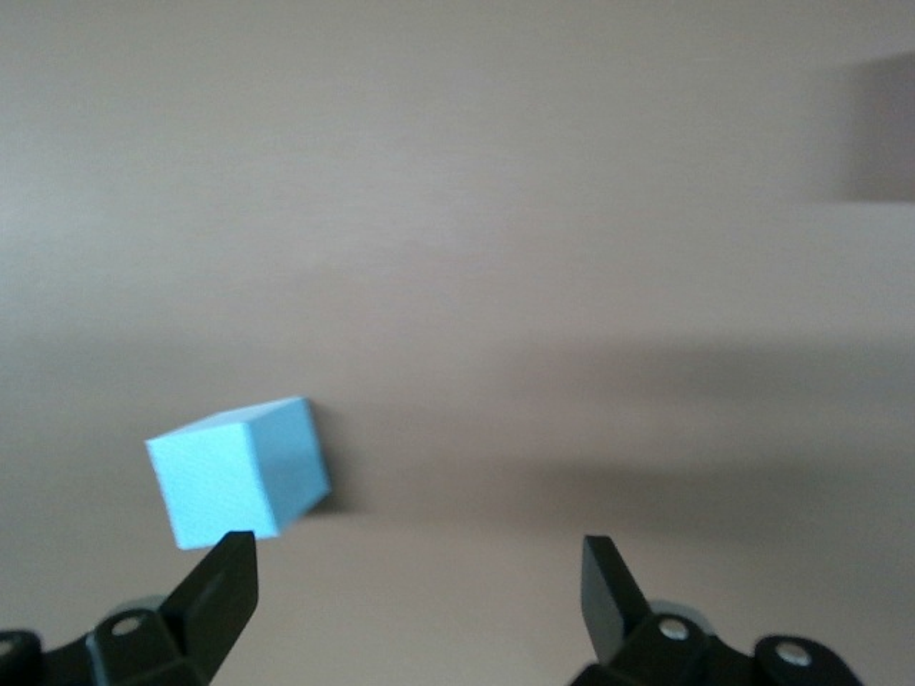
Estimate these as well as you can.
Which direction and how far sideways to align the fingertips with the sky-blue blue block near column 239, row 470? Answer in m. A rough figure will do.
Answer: left by 0.10 m
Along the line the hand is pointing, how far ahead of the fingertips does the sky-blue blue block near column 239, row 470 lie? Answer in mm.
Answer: ~117 mm
